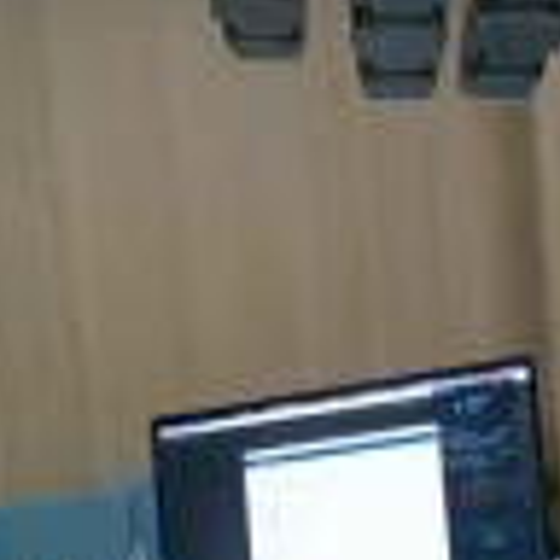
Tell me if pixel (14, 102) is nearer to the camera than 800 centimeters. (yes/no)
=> yes
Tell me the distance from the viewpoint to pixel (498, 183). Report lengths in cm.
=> 271
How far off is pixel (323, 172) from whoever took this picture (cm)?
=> 281
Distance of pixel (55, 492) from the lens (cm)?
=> 299
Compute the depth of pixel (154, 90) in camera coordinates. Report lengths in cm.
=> 294
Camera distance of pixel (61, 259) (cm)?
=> 300
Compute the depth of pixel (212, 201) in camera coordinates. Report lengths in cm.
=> 289
